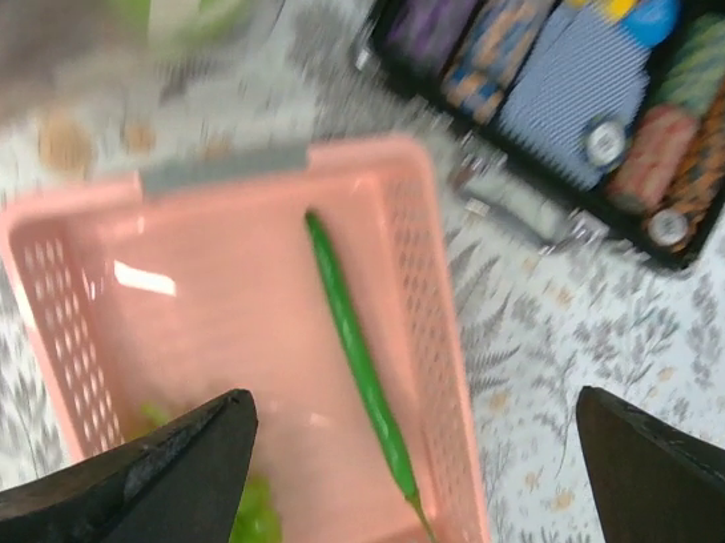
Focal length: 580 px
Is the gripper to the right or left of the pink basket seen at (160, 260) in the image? right
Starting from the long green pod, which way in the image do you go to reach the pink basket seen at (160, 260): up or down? up
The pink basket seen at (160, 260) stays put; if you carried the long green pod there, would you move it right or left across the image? left
